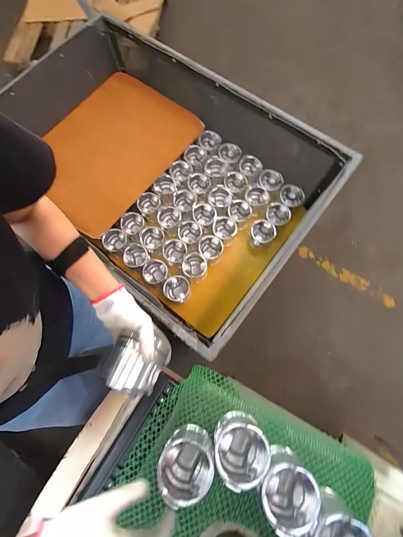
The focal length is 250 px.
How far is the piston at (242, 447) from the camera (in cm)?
44.5
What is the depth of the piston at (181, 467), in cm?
43.5
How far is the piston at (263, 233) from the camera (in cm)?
95.7
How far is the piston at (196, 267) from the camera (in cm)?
92.3
